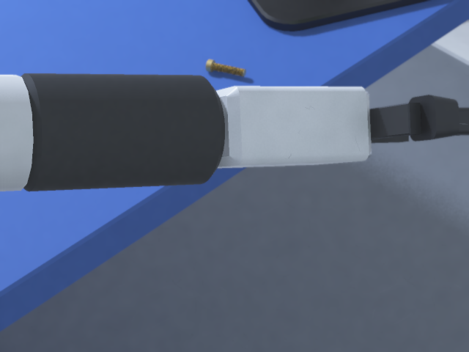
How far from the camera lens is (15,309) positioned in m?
0.59

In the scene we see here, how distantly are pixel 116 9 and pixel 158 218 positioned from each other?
23.4cm

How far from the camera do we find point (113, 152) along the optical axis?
35.5cm

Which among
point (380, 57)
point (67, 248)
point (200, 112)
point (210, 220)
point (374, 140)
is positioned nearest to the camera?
point (200, 112)

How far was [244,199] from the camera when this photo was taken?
190.4 centimetres

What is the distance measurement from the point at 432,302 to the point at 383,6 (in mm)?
992

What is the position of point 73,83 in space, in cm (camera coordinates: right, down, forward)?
(-5.8, -3.3, 35.5)

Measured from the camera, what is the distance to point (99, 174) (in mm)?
359

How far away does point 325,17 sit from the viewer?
77.7cm

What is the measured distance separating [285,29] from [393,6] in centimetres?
9.1

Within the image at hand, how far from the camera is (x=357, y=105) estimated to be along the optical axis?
39.5cm

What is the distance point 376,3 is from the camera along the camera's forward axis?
788mm

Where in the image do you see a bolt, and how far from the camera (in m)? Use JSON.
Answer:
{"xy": [224, 68], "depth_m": 0.733}

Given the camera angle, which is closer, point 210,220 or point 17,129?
point 17,129

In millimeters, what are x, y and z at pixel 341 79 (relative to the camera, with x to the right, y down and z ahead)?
(79, -71, 735)

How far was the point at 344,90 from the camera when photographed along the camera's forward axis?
39.4 cm

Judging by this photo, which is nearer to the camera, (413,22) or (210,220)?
(413,22)

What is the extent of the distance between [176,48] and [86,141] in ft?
1.39
